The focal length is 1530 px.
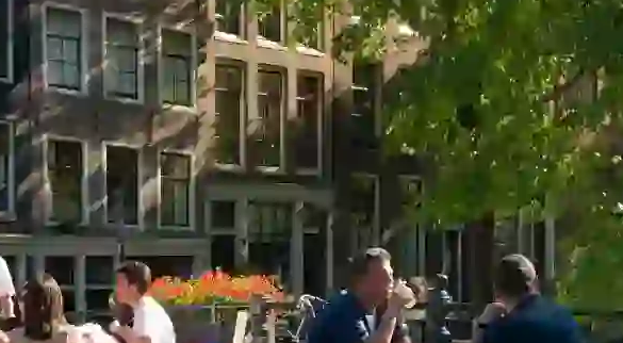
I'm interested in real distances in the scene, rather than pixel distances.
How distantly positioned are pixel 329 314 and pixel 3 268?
366cm

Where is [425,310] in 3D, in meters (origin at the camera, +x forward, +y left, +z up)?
(14.39, -1.06, -1.30)

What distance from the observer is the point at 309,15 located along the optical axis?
16107mm

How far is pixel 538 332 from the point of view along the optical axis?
6662mm

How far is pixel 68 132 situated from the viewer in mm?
25522

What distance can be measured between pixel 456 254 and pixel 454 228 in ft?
64.7

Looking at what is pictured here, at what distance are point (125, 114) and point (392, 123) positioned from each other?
42.9ft

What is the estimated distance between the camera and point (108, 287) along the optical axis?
26343 millimetres

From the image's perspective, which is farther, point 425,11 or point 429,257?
point 429,257

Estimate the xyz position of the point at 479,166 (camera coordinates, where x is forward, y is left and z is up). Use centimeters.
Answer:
(1375, -149, 4)

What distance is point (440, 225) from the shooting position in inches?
569

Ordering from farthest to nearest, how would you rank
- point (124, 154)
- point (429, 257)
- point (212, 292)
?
point (429, 257) > point (124, 154) > point (212, 292)

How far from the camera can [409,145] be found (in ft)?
46.5

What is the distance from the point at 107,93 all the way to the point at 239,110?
3.52 metres

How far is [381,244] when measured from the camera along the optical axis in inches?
1259

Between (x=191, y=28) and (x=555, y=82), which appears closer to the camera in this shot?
(x=555, y=82)

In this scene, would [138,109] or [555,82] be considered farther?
[138,109]

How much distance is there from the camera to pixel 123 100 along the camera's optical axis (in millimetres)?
26612

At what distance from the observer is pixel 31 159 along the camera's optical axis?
2483 centimetres

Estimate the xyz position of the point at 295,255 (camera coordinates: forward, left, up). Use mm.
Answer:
(30069, 315, -1642)

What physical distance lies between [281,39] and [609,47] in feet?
57.9

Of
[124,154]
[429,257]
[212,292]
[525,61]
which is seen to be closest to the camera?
[525,61]

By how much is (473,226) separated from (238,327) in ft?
17.5
